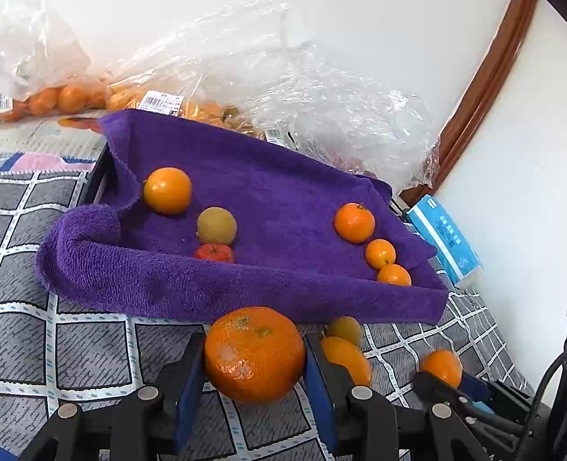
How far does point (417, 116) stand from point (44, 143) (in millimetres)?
443

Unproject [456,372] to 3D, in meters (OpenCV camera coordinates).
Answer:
(0.140, 0.102, 0.164)

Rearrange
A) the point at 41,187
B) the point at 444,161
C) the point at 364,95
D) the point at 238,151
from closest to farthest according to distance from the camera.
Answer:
the point at 41,187 → the point at 238,151 → the point at 364,95 → the point at 444,161

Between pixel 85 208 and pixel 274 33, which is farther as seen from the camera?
pixel 274 33

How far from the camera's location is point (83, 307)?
0.345ft

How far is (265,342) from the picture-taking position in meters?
0.095

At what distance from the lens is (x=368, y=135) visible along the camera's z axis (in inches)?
14.71

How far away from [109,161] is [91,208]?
0.070 meters

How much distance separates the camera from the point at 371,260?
26.2 centimetres

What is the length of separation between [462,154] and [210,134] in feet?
2.128

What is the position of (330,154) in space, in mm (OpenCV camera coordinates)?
(71, -114, 398)

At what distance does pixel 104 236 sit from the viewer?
10.5 centimetres

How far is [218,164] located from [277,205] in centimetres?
7.6

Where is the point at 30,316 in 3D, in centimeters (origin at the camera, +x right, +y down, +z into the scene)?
(-11.4, 3.5, 8.1)

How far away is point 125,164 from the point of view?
0.162m

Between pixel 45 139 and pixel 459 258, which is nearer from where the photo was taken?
pixel 45 139

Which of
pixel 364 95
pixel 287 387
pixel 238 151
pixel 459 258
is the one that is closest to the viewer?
pixel 287 387

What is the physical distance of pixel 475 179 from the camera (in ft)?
1.869

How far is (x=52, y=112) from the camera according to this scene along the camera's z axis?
223 mm

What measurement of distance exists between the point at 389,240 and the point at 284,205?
0.465 ft

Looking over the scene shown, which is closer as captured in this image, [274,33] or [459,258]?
[274,33]

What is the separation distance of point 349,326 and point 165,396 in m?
0.125

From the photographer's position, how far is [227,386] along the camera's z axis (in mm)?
88
